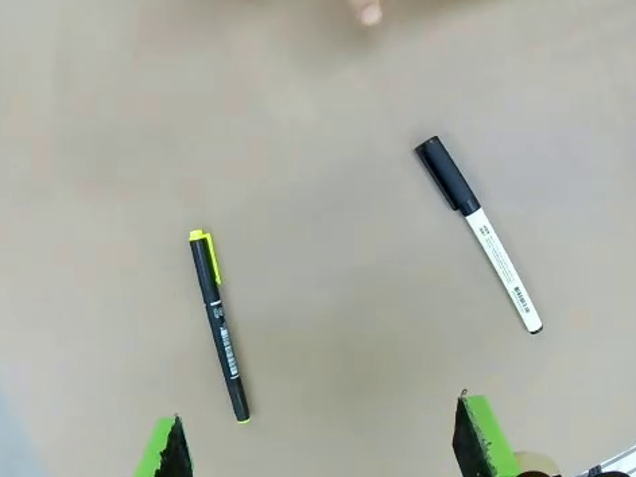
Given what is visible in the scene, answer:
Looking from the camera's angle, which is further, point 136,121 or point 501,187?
point 136,121

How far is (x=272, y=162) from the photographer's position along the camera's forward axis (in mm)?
299

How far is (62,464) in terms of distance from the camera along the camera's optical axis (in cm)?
34.4

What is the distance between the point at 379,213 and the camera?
11.63 inches

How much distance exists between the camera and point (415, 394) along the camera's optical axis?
11.99 inches

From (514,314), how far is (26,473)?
177.9 cm

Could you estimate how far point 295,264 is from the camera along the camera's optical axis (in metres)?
0.30

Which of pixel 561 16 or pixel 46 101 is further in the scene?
pixel 46 101

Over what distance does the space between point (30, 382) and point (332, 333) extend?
254mm

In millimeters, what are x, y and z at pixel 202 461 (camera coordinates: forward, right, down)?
(327, -84, 164)

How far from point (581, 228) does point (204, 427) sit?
291 millimetres

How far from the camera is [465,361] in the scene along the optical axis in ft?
0.98

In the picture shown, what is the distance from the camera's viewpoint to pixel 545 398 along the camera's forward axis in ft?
0.97

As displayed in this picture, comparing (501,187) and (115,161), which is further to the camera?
(115,161)

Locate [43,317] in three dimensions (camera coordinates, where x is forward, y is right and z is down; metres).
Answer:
(0.331, -0.211, 0.059)

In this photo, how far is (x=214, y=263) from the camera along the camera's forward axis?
306 millimetres

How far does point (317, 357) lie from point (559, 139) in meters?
0.21

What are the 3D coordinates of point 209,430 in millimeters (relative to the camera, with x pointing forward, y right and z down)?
(324, -77, 137)

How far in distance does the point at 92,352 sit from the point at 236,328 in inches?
4.63

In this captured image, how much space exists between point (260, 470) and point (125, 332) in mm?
140

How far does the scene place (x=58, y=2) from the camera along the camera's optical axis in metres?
0.30
